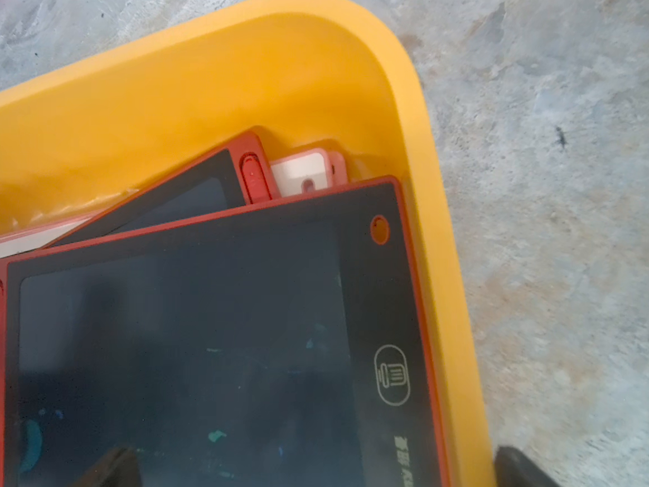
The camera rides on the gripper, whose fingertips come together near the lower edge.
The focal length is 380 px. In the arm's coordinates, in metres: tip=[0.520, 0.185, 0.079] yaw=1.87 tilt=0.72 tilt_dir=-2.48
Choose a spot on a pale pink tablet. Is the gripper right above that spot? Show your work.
Pale pink tablet: pixel (306, 174)
Where the gripper would land: (352, 437)
Offset right in the picture ≈ -0.026 m
Offset up in the picture ≈ 0.098 m
Picture right, in the arm's axes = (cos(yaw), sin(yaw)) = (cos(1.87), sin(1.87)) = (-0.295, 0.956)
Picture up, in the arm's axes = (-sin(yaw), cos(yaw)) = (-0.956, -0.295)
Move = offset right × picture right + offset up × picture up = -0.026 × (-0.295, 0.956) + 0.098 × (-0.956, -0.295) = (-0.086, -0.054) m
New position = tip + move = (0.520, 0.185) + (-0.086, -0.054) = (0.434, 0.131) m
Length of the move = √((-0.086)² + (-0.054)²) = 0.102 m
Lined up (within 0.02 m)? 0.102 ≥ 0.02, so no
